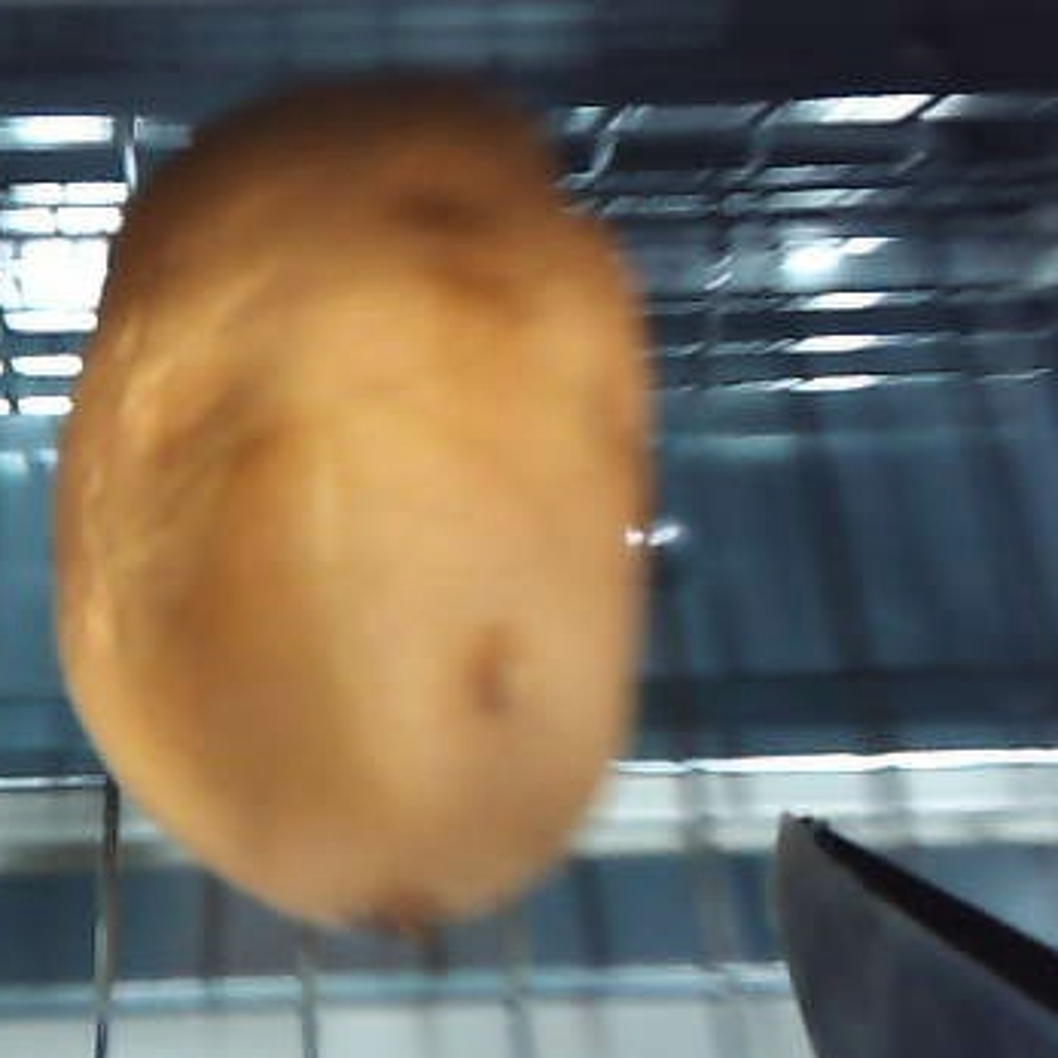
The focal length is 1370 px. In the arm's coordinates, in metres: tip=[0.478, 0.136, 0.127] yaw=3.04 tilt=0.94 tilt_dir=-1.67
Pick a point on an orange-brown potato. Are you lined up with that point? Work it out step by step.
Orange-brown potato: at (361, 495)
Spot straight below the gripper: (325, 846)
Offset right in the picture ~ 0.003 m
Offset up in the picture ~ 0.021 m
Picture right, in the arm's axes = (cos(yaw), sin(yaw)) = (cos(3.04), sin(3.04)) = (-0.995, 0.101)
Picture up, in the arm's axes = (-sin(yaw), cos(yaw)) = (-0.101, -0.995)
Move = offset right * picture right + offset up * picture up = 0.003 * (-0.995, 0.101) + 0.021 * (-0.101, -0.995) = (-0.005, -0.021) m
Goal = tip + move = (0.478, 0.136) + (-0.005, -0.021) = (0.473, 0.115) m
Distance to move = sqrt((-0.005)**2 + (-0.021)**2) = 0.022 m
Lined up (within 0.02 m)? 0.022 >= 0.02, so no
